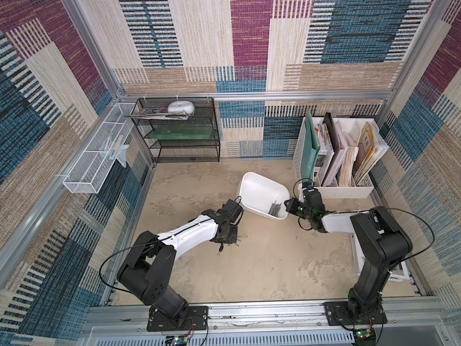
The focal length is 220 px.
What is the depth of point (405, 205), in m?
0.93
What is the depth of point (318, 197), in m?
0.78
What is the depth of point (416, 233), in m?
0.87
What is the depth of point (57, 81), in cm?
65.7
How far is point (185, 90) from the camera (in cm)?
94.2
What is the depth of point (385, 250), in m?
0.50
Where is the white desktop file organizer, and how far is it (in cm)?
(334, 158), 86.9 cm
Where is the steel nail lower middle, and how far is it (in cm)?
(246, 256), 90.1 cm
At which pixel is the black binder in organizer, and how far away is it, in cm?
(328, 121), 94.3 cm
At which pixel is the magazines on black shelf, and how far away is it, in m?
(181, 111), 0.803 m
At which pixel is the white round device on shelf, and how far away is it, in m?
(177, 106), 0.911 m
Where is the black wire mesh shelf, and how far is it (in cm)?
(174, 130), 108.9 cm
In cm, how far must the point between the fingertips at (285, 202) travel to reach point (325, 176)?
20.8
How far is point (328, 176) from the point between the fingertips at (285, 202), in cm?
21.5
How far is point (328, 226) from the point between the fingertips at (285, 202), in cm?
30.6
